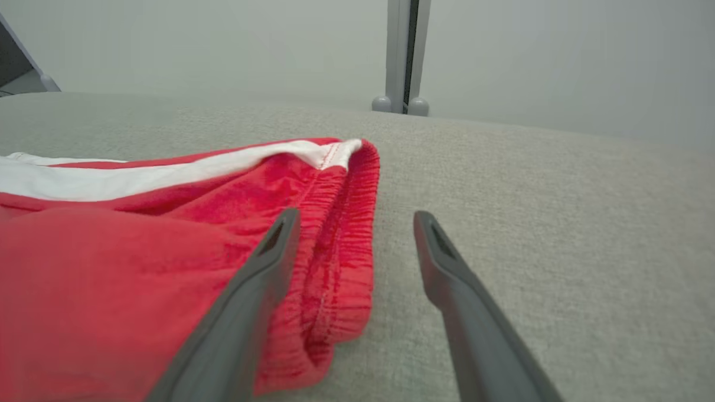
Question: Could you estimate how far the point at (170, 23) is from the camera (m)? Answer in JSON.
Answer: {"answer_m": 0.562}

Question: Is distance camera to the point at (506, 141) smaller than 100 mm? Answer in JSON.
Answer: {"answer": false}

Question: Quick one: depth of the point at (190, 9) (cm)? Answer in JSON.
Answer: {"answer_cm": 53.0}

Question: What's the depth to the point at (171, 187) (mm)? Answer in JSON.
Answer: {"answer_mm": 154}

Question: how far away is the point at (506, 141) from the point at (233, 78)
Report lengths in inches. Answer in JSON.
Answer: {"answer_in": 22.7}

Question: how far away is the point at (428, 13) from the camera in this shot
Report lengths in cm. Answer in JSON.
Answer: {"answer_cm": 44.8}

